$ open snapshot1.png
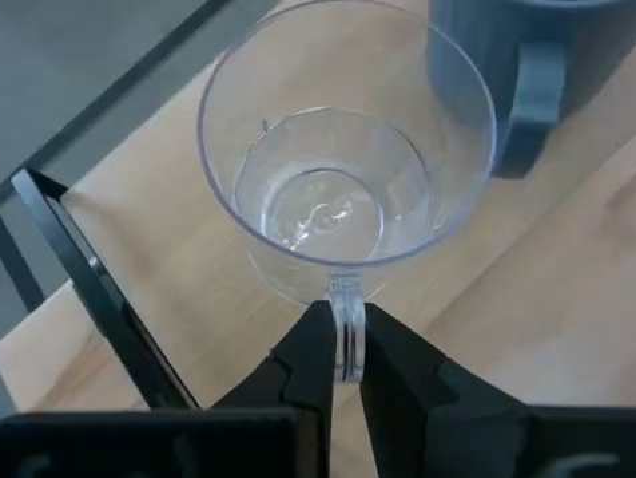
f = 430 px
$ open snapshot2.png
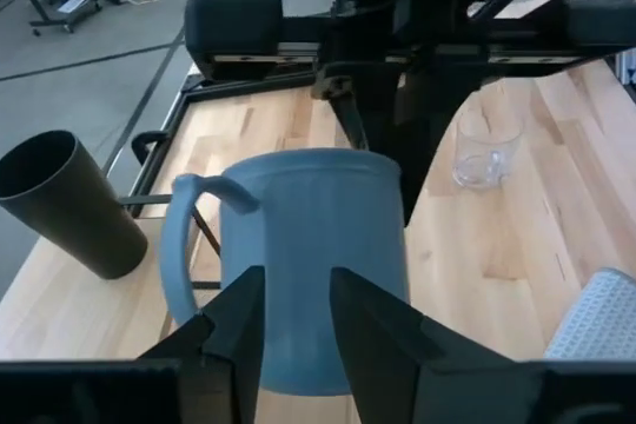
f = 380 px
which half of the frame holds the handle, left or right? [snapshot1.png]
Right.
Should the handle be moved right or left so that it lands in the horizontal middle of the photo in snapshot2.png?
Right.
